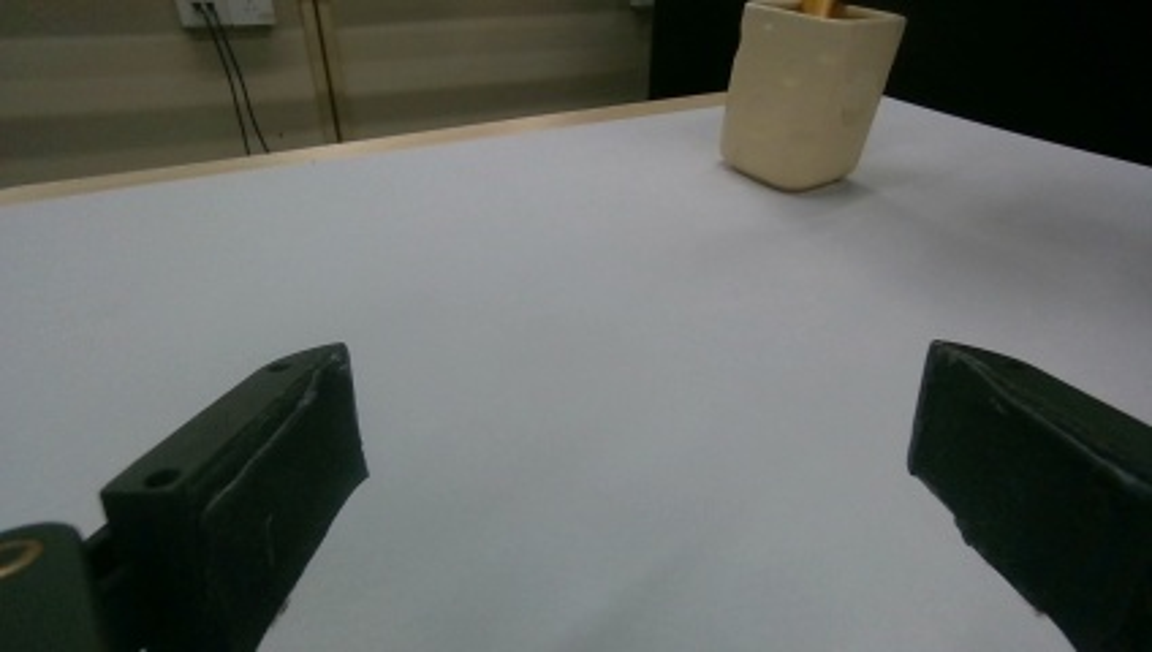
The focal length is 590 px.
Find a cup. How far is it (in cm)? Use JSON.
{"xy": [813, 93], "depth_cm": 36.4}
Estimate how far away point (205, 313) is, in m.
0.260
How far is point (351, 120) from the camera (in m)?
1.463
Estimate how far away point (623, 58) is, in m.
1.769
